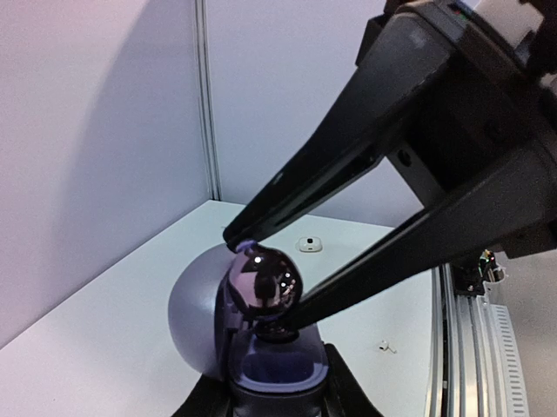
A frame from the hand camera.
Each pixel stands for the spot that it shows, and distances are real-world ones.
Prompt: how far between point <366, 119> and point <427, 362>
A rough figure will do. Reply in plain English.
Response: My estimate is 45cm.

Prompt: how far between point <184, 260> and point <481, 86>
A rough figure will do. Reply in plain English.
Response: My estimate is 68cm.

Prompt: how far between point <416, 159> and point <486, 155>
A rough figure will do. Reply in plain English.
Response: My estimate is 3cm.

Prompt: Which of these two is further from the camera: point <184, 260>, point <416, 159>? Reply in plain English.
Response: Point <184, 260> is deeper.

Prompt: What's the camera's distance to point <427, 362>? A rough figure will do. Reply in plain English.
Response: Around 37cm.

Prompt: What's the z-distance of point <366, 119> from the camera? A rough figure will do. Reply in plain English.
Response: Depth: 7cm.

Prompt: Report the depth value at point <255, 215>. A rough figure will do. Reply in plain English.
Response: About 8cm from the camera.

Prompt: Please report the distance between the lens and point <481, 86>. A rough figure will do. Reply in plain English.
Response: Looks like 6cm.

